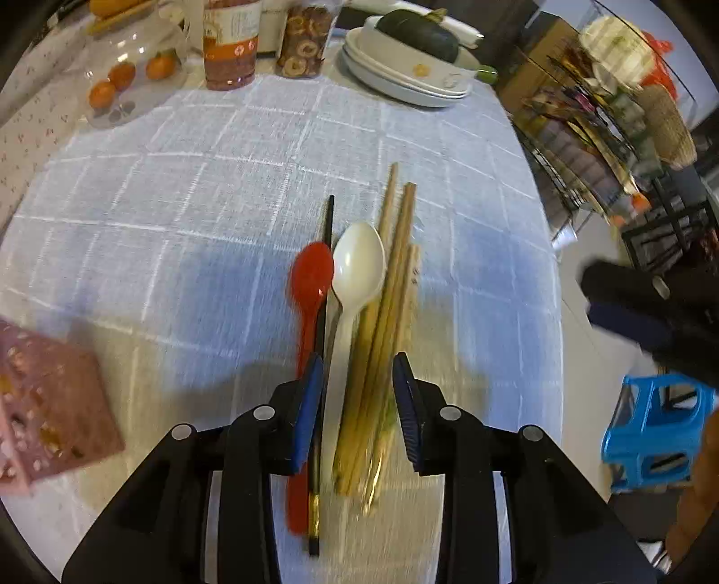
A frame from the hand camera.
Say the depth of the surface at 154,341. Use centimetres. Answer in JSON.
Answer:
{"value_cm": 13.0}
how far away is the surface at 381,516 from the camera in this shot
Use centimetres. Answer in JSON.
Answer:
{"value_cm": 13.4}
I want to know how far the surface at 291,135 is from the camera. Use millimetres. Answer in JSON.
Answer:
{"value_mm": 203}
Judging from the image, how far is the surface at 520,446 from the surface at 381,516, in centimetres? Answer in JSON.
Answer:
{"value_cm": 12.8}
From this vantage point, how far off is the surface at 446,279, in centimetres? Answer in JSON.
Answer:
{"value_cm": 20.0}
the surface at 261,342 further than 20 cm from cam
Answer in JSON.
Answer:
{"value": false}
